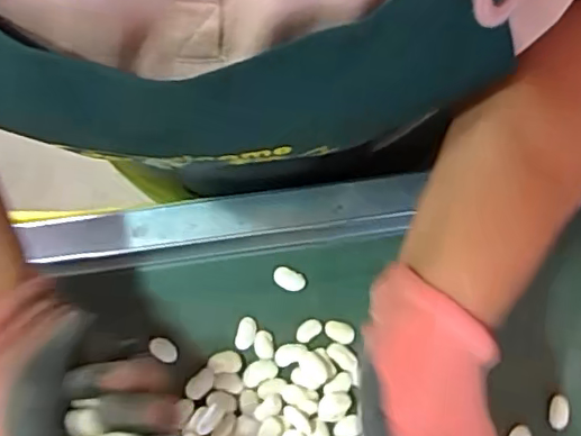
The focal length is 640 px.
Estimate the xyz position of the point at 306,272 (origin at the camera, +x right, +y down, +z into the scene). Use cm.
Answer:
(1.2, 3.6, 43.4)

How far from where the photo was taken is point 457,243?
27.3 centimetres

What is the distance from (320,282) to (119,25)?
0.254 meters

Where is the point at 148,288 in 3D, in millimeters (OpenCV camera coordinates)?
(-93, 45, 435)

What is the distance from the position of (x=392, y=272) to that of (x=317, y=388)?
160 millimetres

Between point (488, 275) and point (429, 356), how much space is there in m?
0.048

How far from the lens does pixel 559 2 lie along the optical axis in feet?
0.757

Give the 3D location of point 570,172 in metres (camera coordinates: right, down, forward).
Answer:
(0.126, -0.021, 0.279)

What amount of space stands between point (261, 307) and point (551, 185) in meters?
0.217

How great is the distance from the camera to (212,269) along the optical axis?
437 millimetres

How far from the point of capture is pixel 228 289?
435 millimetres

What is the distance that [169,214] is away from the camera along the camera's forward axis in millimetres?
445

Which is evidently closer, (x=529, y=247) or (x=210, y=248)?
(x=529, y=247)

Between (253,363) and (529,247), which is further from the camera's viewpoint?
(253,363)

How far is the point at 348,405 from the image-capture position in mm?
411

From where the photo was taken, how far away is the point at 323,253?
435mm

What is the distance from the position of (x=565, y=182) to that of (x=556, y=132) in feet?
0.076

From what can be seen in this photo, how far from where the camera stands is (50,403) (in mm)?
340

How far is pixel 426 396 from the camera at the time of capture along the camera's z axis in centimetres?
24.1
